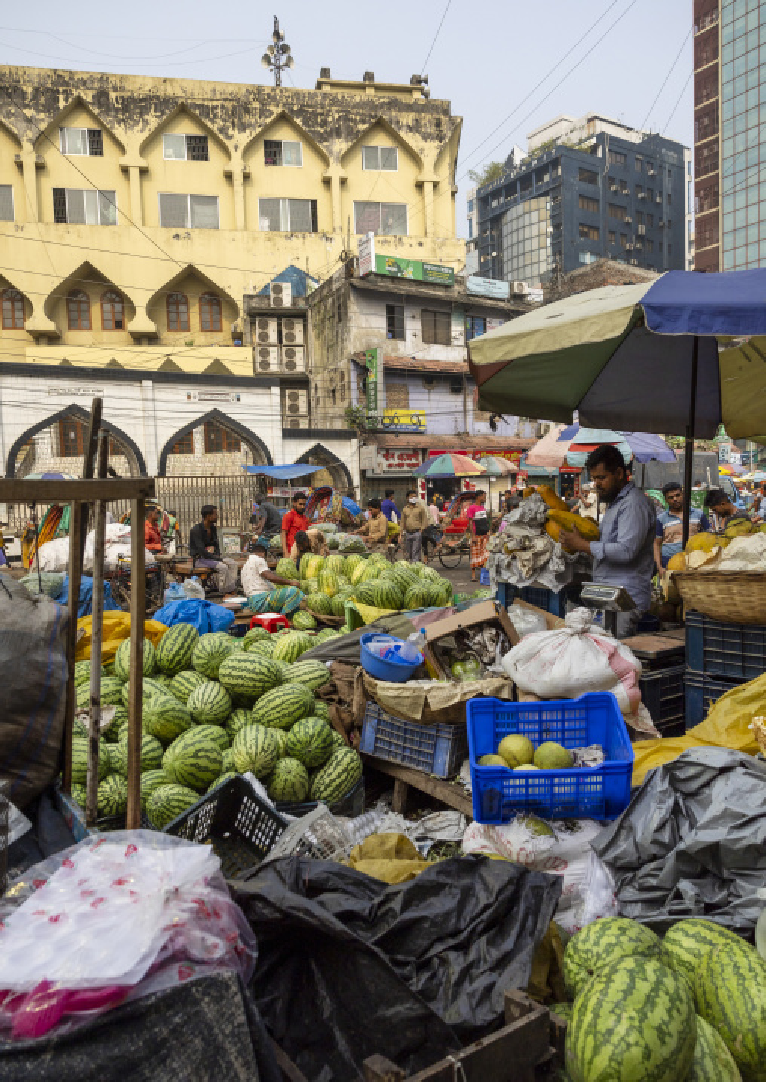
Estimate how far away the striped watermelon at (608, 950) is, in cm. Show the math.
Edge pixels: (565, 981), (661, 940)
Actual size ≈ 29.8 cm
Size in the image = √((661 − 565)² + (981 − 940)²) = 104 px
Focal length ≈ 710 px
Distance from the camera = focal length × actual size ÷ size in the image = 710 × 29.8 ÷ 104 = 203.4 cm
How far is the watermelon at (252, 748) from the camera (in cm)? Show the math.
Edge pixels: (258, 724), (258, 778)
Actual size ≈ 29.2 cm
Size in the image = 778 − 724 = 54 px
Distance from the camera = focal length × actual size ÷ size in the image = 710 × 29.2 ÷ 54 = 383.9 cm
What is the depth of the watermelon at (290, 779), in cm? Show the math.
Edge pixels: (287, 756), (287, 801)
Actual size ≈ 23.9 cm
Size in the image = 801 − 756 = 45 px
Distance from the camera = focal length × actual size ÷ size in the image = 710 × 23.9 ÷ 45 = 377.1 cm
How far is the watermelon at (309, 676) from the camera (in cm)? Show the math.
Edge pixels: (284, 668), (329, 680)
Actual size ≈ 29.7 cm
Size in the image = √((329 − 284)² + (680 − 668)²) = 47 px
Distance from the camera = focal length × actual size ÷ size in the image = 710 × 29.7 ÷ 47 = 448.7 cm
